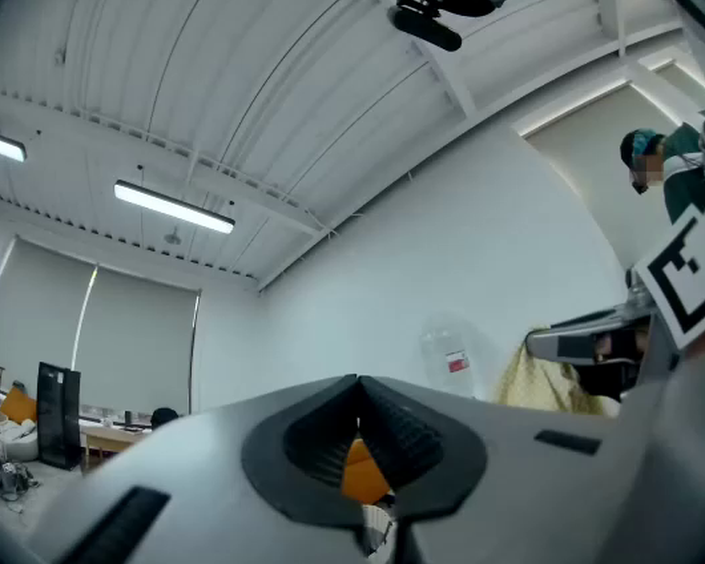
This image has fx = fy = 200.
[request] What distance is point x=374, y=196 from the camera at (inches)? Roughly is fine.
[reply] approx. 85 in
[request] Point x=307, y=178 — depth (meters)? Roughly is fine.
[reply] approx. 1.94 m
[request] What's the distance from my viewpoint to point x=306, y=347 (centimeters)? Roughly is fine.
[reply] approx. 238 cm
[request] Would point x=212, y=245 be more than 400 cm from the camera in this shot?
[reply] nope
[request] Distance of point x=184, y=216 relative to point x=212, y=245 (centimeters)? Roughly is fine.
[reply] approx. 117 cm
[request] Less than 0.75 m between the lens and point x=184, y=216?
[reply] nope
